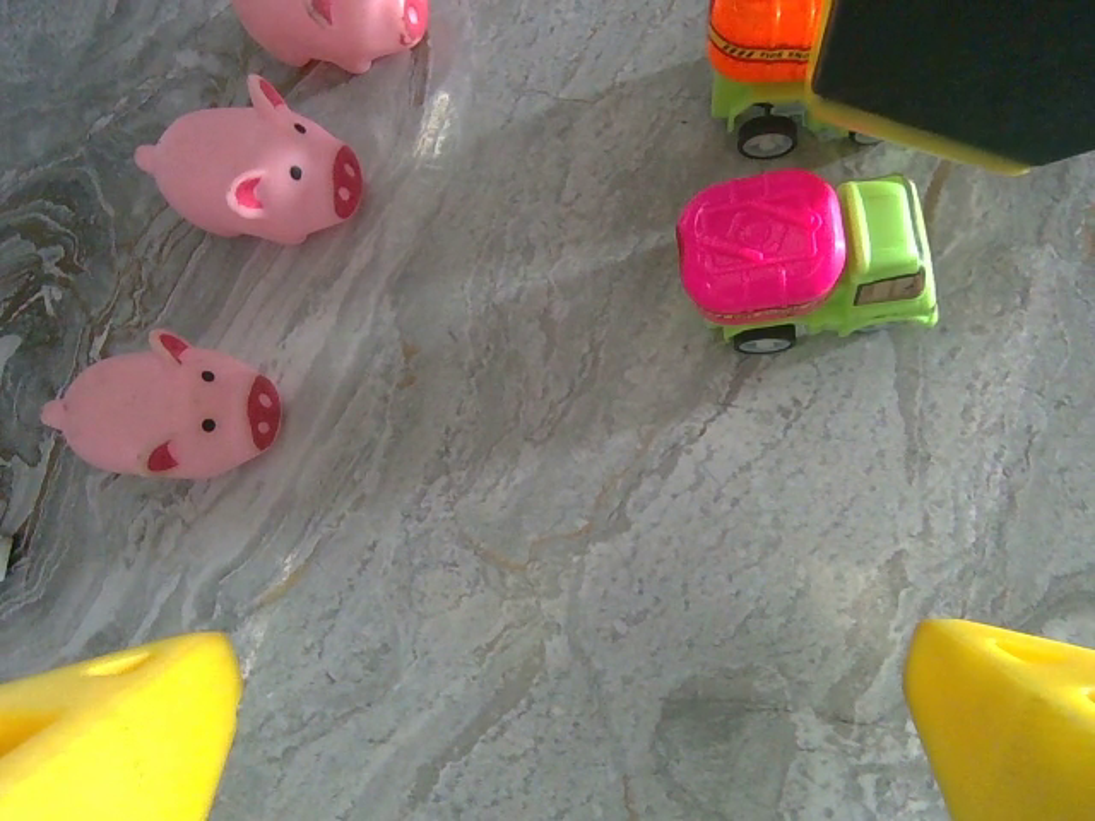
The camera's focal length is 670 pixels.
Which way should the orange-topped car @ [758, 38] slide to reach the farther side edge of the photo, left or right?
Answer: left
As a diptych made by cutting this image in two, which panel omits the pink-topped car @ [789, 255], right or left?
Answer: left
